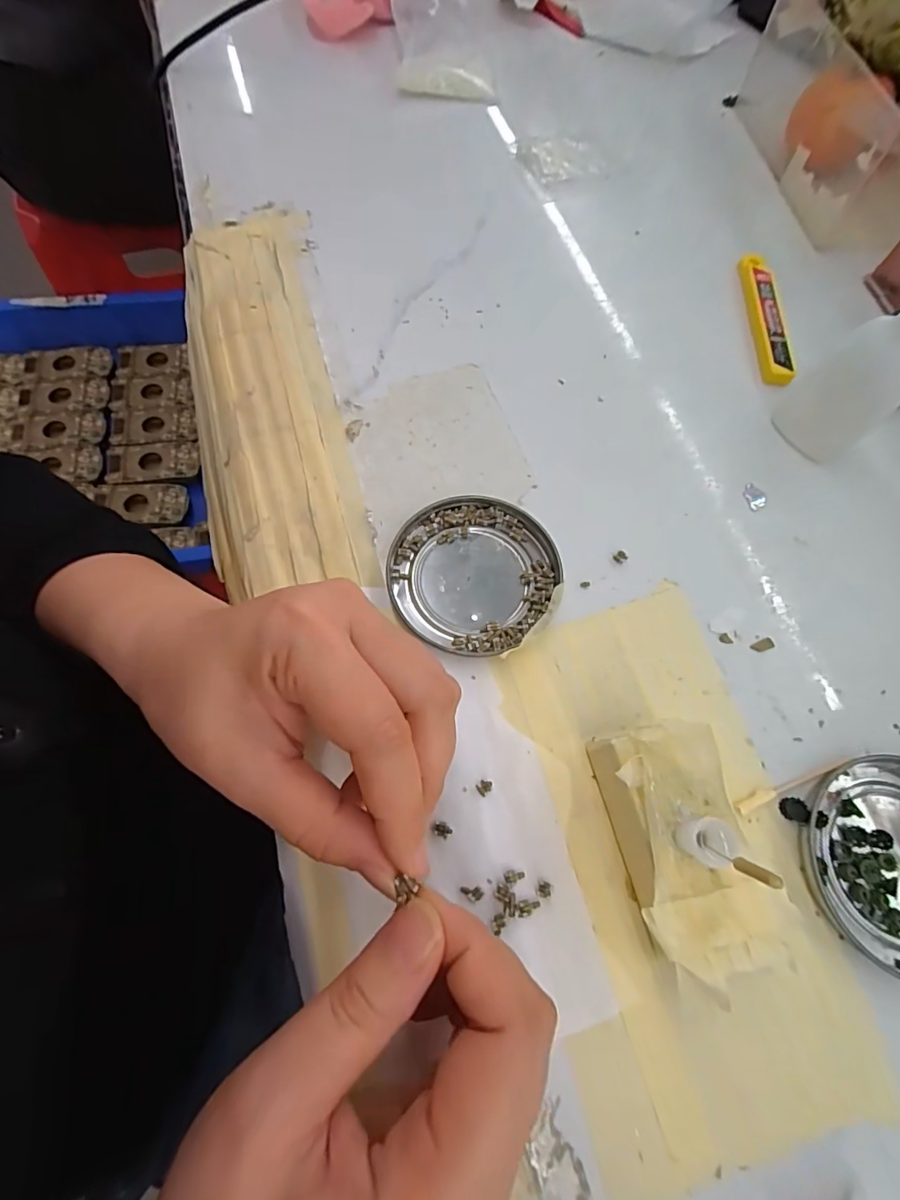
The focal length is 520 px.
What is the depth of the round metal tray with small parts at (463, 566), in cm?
24.7
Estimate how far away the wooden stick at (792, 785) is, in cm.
21.6
